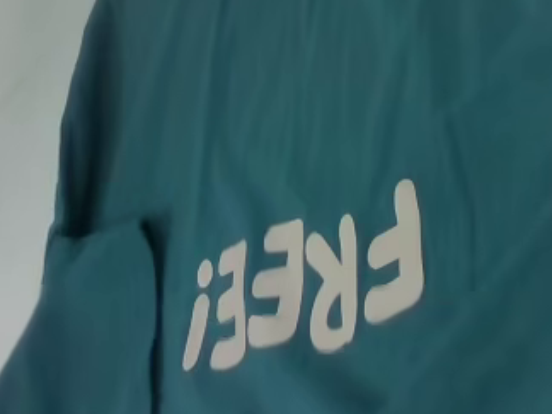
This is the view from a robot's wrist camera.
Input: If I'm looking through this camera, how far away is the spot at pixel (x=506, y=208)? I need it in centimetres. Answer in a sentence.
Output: The spot at pixel (x=506, y=208) appears at a camera distance of 31.6 cm.
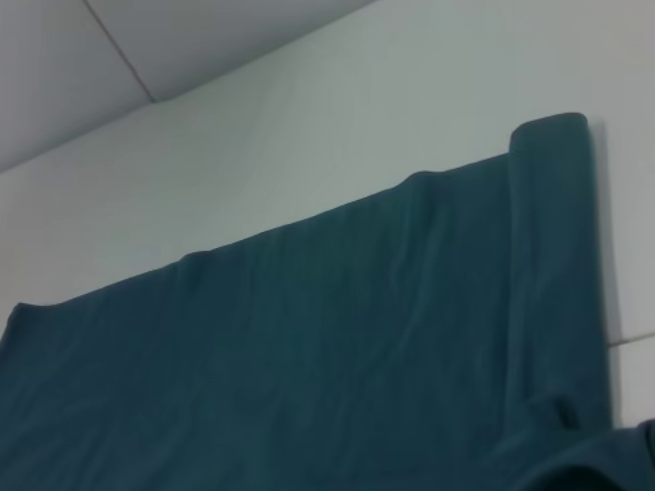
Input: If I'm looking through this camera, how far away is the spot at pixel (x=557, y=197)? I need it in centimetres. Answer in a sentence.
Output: The spot at pixel (x=557, y=197) appears at a camera distance of 44.5 cm.
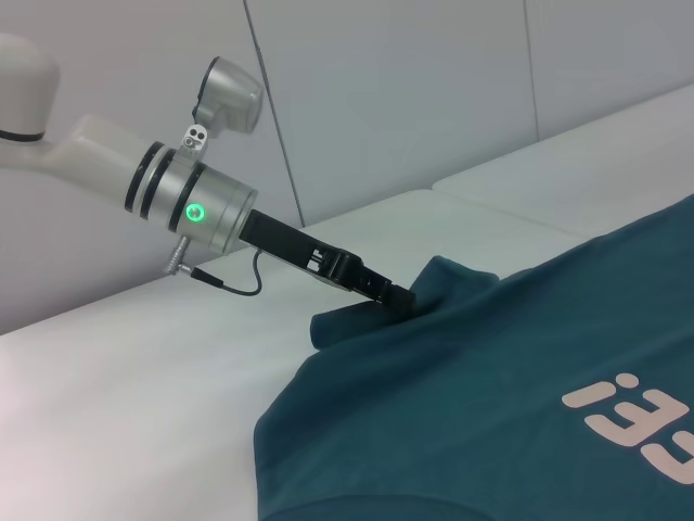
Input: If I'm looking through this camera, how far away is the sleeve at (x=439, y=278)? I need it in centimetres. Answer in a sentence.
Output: The sleeve at (x=439, y=278) appears at a camera distance of 58.9 cm.
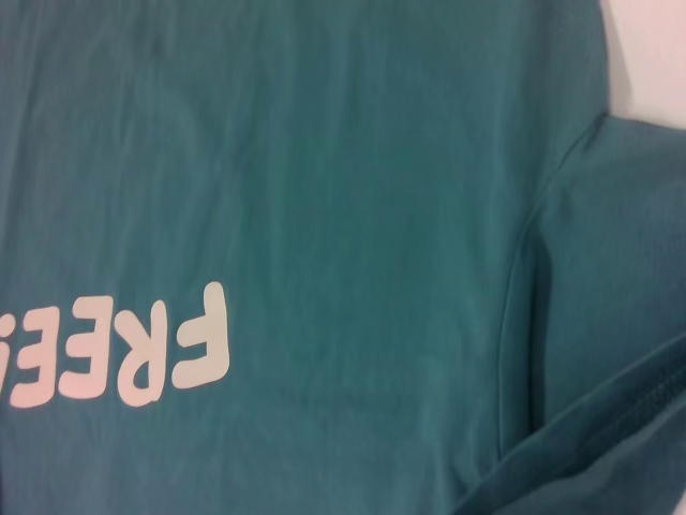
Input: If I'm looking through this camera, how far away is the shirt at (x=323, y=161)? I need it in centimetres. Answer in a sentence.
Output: The shirt at (x=323, y=161) appears at a camera distance of 30.0 cm.
